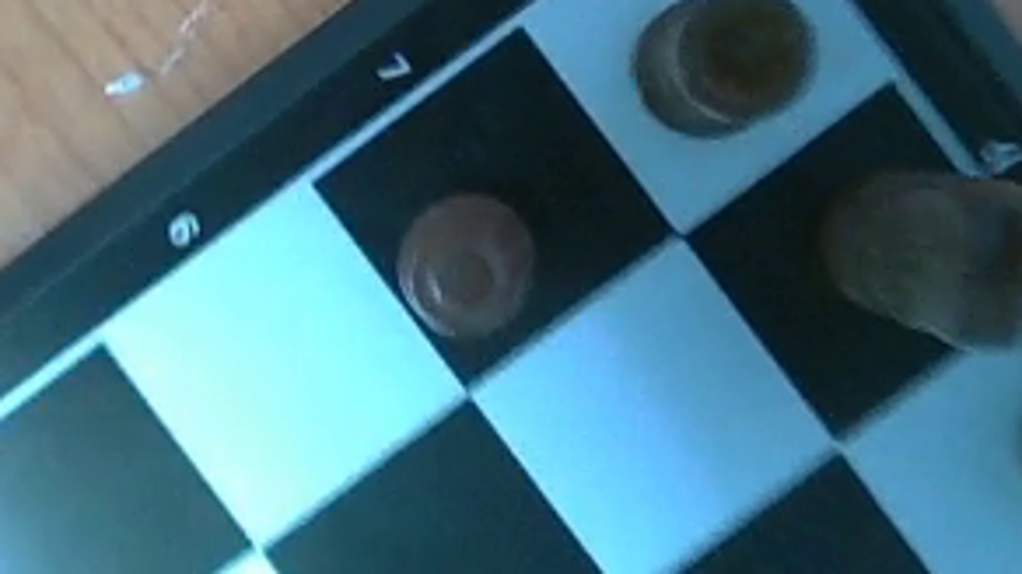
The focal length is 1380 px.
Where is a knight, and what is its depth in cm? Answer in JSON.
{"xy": [936, 257], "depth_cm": 13.0}
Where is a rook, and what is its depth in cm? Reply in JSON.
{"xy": [715, 61], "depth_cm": 13.2}
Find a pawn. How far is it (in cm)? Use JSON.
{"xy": [470, 267], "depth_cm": 13.8}
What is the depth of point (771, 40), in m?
0.13
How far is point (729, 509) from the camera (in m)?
0.16
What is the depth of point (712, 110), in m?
0.13
